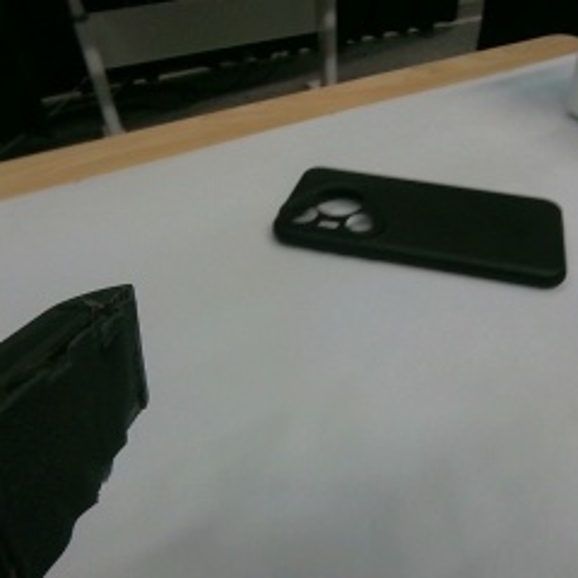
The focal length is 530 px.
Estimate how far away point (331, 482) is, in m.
0.197
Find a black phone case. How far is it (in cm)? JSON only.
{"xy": [470, 232], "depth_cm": 29.7}
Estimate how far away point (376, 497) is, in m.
0.193
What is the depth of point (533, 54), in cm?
59.4
